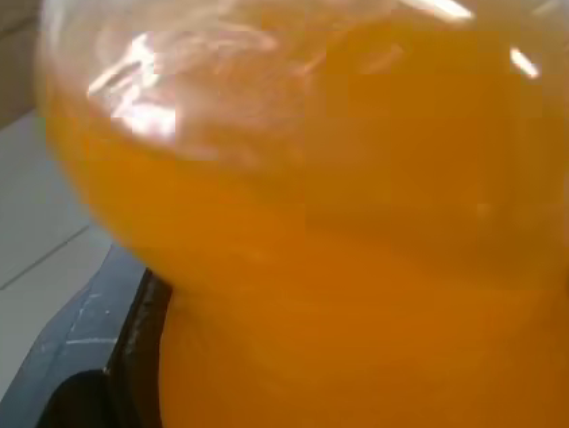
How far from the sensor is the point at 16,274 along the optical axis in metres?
0.190

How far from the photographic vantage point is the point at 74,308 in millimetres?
67

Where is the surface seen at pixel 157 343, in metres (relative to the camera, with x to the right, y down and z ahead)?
(-0.015, 0.015, 0.065)

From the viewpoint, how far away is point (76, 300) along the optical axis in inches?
2.68

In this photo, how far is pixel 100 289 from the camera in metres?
0.068

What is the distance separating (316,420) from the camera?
6.0 centimetres

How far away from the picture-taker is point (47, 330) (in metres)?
0.065

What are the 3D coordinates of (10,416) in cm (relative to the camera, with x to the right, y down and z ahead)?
(-2.9, 2.1, 5.8)

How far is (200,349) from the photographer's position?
6.3 cm

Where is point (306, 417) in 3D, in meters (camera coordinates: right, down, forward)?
(0.003, 0.022, 0.060)

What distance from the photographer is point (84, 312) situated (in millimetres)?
66

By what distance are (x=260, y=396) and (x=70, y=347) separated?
0.073ft

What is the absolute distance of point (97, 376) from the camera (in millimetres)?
58
